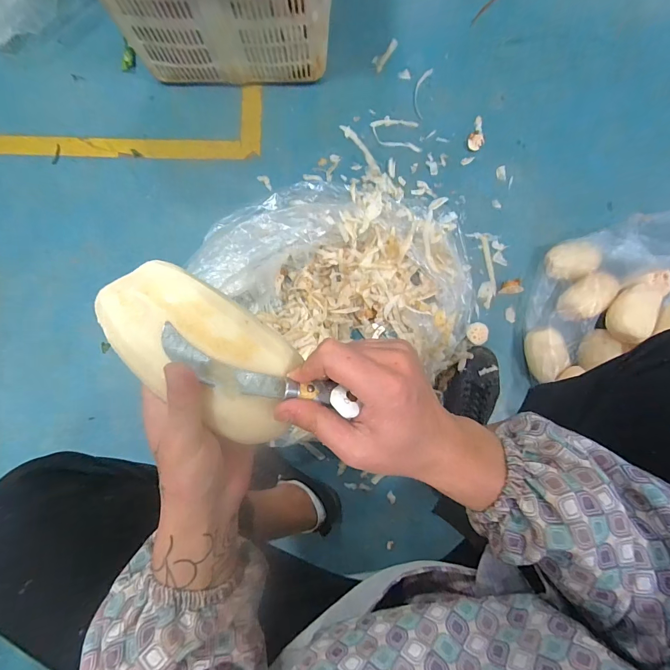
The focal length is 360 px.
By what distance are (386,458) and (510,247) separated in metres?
0.698

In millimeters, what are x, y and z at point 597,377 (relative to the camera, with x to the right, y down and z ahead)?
(302, 49, 419)

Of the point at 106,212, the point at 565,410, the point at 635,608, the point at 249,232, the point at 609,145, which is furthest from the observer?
the point at 609,145

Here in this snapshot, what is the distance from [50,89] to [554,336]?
1.224 meters

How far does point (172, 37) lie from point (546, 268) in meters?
0.873

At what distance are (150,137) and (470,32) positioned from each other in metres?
0.806

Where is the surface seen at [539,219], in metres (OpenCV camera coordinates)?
(0.447, -0.253, 0.797)

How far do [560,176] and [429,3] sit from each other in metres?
0.529

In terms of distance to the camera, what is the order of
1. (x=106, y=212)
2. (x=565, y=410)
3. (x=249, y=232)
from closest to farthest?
1. (x=565, y=410)
2. (x=249, y=232)
3. (x=106, y=212)

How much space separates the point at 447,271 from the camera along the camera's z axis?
0.697 metres

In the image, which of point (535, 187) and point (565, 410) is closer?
point (565, 410)

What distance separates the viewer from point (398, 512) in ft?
2.350

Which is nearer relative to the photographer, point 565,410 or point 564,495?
point 564,495

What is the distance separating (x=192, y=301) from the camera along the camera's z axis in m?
0.254

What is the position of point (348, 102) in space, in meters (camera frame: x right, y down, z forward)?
(0.031, -0.534, 0.837)

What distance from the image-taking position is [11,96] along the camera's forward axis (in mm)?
839

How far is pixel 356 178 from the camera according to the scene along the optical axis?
0.811 meters

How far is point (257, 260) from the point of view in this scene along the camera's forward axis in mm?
659

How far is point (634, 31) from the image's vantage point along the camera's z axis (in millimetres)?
892

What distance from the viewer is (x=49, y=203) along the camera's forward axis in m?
0.778

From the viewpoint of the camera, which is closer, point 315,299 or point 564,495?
point 564,495

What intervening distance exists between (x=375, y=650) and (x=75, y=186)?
0.964 meters

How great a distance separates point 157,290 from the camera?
251mm
